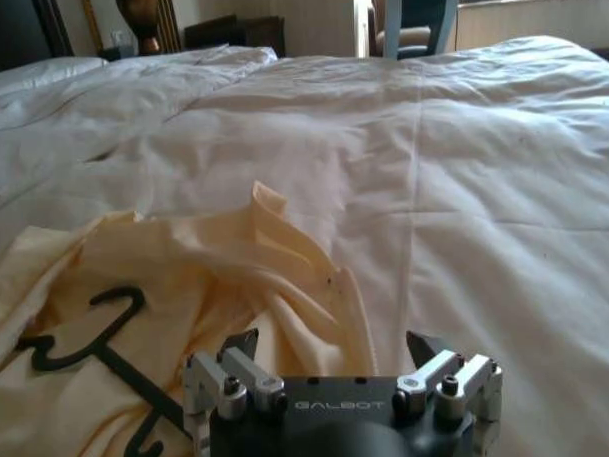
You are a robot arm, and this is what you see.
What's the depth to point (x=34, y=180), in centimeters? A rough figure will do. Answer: 57
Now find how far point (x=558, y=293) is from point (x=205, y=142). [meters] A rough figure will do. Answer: 0.57
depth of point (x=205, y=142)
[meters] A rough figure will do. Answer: 0.63
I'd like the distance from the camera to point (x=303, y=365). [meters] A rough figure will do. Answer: 0.22
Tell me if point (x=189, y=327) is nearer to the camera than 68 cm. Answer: yep
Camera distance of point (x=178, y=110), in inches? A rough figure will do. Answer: 34
